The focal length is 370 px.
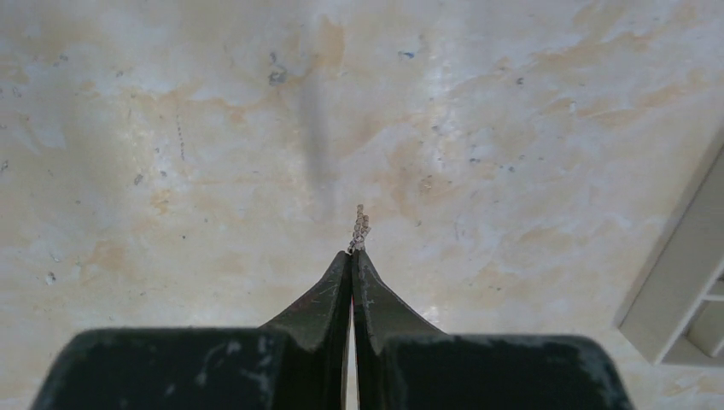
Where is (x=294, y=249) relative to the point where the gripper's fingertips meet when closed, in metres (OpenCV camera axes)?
(-0.033, 0.003, 0.053)

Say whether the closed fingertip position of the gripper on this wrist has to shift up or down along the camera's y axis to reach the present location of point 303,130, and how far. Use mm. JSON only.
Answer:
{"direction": "up", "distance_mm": 57}

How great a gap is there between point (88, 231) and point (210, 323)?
0.273 feet

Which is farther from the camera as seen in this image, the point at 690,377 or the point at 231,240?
the point at 690,377

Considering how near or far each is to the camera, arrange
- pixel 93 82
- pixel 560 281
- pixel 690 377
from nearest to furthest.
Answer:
1. pixel 93 82
2. pixel 560 281
3. pixel 690 377

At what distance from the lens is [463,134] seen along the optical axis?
0.178m

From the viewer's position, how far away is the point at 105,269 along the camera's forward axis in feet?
0.662

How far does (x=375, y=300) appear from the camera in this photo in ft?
0.308

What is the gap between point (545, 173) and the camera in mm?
189

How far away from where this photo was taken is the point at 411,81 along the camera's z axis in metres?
0.166

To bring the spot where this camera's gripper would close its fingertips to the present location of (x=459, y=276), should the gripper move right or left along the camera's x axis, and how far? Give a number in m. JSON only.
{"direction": "right", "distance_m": 0.061}

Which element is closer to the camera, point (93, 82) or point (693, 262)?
point (93, 82)

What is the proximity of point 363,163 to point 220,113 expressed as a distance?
0.070m

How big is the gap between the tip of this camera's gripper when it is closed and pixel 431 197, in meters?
0.064

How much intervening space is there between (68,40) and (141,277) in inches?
4.76

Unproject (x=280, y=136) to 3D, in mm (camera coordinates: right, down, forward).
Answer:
(-39, -34, 174)

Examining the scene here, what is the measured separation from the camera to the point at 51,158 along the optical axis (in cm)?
17.4

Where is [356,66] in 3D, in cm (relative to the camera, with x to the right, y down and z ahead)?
(-0.3, -6.2, 16.2)

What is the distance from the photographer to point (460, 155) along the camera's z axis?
18.3 cm

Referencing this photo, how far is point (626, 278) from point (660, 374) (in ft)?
0.331

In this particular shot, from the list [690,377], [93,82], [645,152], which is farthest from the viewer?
[690,377]

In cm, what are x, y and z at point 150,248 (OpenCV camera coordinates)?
(-11.4, 2.2, 19.8)

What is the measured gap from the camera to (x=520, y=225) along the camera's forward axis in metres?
0.202

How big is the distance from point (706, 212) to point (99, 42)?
0.996 feet

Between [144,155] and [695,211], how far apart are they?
288 millimetres

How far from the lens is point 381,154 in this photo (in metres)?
0.181

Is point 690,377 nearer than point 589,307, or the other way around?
point 589,307
